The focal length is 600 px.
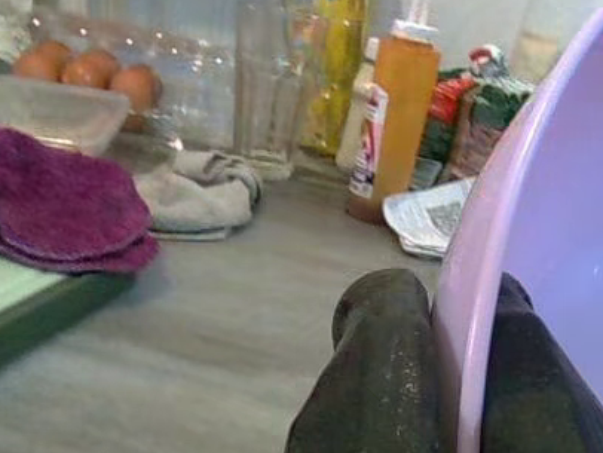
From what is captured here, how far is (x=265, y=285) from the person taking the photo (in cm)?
39.4

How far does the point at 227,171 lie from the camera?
47.5cm

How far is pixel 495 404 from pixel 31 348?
0.944 feet

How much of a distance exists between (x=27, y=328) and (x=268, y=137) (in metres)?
0.334

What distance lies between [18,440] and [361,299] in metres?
0.220

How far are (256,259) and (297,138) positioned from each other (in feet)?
0.707

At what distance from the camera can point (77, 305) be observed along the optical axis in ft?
1.070

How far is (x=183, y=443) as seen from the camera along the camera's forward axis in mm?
258

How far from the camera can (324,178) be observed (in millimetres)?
599

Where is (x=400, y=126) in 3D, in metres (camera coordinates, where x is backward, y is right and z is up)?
(-0.490, 0.081, 0.081)

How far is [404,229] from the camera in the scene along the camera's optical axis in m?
0.489

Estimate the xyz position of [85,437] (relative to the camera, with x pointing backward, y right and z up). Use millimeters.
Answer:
(-254, -89, -87)

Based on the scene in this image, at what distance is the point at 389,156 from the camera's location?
49.8cm

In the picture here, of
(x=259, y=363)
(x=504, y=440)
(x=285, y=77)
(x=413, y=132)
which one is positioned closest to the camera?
(x=504, y=440)

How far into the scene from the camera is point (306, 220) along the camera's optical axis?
50.3 cm

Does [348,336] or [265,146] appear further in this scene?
[265,146]

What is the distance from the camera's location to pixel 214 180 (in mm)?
469

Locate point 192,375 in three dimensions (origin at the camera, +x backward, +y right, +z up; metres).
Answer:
(-0.301, -0.053, -0.073)

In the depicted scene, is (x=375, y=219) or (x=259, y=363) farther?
(x=375, y=219)

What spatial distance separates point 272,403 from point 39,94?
39.5cm

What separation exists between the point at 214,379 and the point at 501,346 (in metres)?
0.250

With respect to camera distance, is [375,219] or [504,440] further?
[375,219]

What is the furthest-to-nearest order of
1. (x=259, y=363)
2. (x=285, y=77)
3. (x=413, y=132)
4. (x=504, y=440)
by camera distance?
(x=285, y=77) > (x=413, y=132) > (x=259, y=363) > (x=504, y=440)
